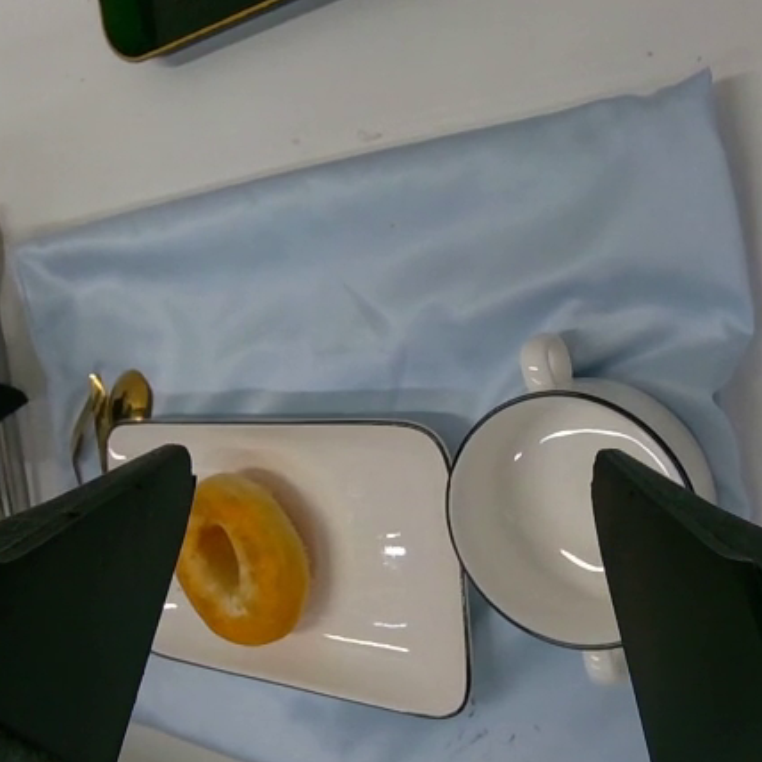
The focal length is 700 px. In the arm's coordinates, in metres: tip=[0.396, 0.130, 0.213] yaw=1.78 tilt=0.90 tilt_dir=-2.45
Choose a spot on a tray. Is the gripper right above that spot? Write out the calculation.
Tray: pixel (161, 4)
Where the gripper would land: (589, 389)
Gap right in the picture: about -0.274 m
Gap up in the picture: about 0.211 m
Picture right, in the arm's axes = (cos(yaw), sin(yaw)) = (cos(1.78), sin(1.78)) = (-0.208, 0.978)
Picture up, in the arm's axes = (-sin(yaw), cos(yaw)) = (-0.978, -0.208)
Move = gap right * picture right + gap up * picture up = -0.274 * (-0.208, 0.978) + 0.211 * (-0.978, -0.208) = (-0.149, -0.312) m
New position = tip + move = (0.396, 0.130) + (-0.149, -0.312) = (0.247, -0.182) m
Length of the move = sqrt((-0.149)^2 + (-0.312)^2) = 0.346 m
Lined up (within 0.02 m)? 0.346 >= 0.02, so no
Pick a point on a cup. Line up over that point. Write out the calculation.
Cup: pixel (520, 511)
Where the gripper would land: (589, 389)
Gap right in the picture: about -0.039 m
Gap up in the picture: about -0.064 m
Picture right, in the arm's axes = (cos(yaw), sin(yaw)) = (cos(1.78), sin(1.78)) = (-0.208, 0.978)
Picture up, in the arm's axes = (-sin(yaw), cos(yaw)) = (-0.978, -0.208)
Move = gap right * picture right + gap up * picture up = -0.039 * (-0.208, 0.978) + (-0.064) * (-0.978, -0.208) = (0.071, -0.025) m
New position = tip + move = (0.396, 0.130) + (0.071, -0.025) = (0.467, 0.105) m
Length of the move = sqrt(0.071^2 + (-0.025)^2) = 0.075 m
Lined up to begin with (within 0.02 m)? 0.075 >= 0.02, so no
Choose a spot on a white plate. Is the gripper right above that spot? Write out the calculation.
White plate: pixel (378, 640)
Where the gripper would land: (589, 389)
Gap right in the picture: about -0.117 m
Gap up in the picture: about -0.147 m
Picture right, in the arm's axes = (cos(yaw), sin(yaw)) = (cos(1.78), sin(1.78)) = (-0.208, 0.978)
Picture up, in the arm's axes = (-sin(yaw), cos(yaw)) = (-0.978, -0.208)
Move = gap right * picture right + gap up * picture up = -0.117 * (-0.208, 0.978) + (-0.147) * (-0.978, -0.208) = (0.168, -0.084) m
New position = tip + move = (0.396, 0.130) + (0.168, -0.084) = (0.564, 0.046) m
Length of the move = sqrt(0.168^2 + (-0.084)^2) = 0.188 m
Lined up (within 0.02 m)? 0.188 >= 0.02, so no
